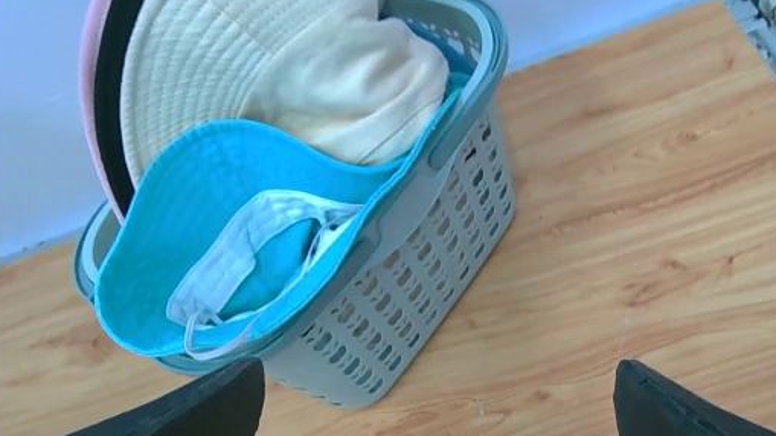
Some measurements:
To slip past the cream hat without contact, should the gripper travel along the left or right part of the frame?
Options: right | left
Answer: right
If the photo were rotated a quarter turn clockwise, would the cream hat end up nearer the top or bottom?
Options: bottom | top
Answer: top
